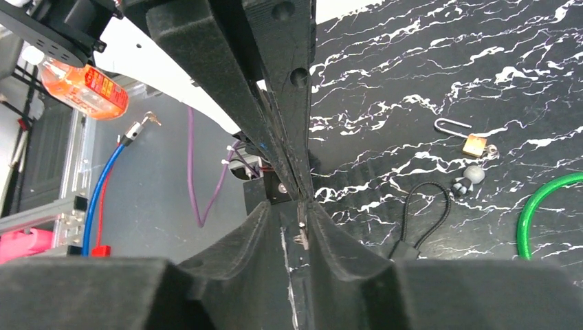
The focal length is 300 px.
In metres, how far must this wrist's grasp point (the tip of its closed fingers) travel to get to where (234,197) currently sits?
0.417

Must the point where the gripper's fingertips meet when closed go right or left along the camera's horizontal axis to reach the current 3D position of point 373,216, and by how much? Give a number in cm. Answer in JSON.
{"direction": "right", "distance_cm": 13.0}

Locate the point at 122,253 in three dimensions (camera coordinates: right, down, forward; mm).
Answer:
(-336, 168, 584)

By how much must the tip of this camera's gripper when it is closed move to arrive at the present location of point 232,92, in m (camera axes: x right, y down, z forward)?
(-0.023, -0.050, -0.026)

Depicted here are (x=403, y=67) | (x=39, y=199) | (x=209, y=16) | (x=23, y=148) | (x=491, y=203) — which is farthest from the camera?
(x=23, y=148)

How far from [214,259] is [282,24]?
7.8 cm

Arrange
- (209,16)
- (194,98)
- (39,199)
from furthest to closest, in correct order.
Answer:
1. (39,199)
2. (194,98)
3. (209,16)

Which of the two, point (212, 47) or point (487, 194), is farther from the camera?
point (487, 194)

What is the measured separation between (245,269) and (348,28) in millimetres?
633

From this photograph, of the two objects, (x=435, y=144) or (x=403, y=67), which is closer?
(x=435, y=144)

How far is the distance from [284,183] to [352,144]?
1.217 feet

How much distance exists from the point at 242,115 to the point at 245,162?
1.404ft

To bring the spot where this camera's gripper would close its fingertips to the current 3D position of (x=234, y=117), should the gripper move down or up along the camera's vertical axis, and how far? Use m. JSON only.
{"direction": "up", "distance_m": 0.042}

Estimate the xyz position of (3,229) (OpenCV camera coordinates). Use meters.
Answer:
(-0.653, 0.138, 0.667)

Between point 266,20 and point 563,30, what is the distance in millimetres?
612

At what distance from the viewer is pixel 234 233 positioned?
99 millimetres

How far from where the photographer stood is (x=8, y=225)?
0.666 metres

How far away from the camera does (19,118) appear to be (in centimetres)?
205.8

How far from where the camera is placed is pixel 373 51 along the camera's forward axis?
1.879 ft

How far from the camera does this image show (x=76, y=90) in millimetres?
614

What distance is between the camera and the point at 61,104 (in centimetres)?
212.1

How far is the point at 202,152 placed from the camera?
0.611 meters

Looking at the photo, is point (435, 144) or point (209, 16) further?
point (435, 144)

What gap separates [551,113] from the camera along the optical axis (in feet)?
1.446

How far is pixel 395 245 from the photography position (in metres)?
0.435

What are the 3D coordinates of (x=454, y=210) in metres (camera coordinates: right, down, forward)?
(0.238, 0.063, 0.435)

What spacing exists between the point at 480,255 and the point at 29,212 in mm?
886
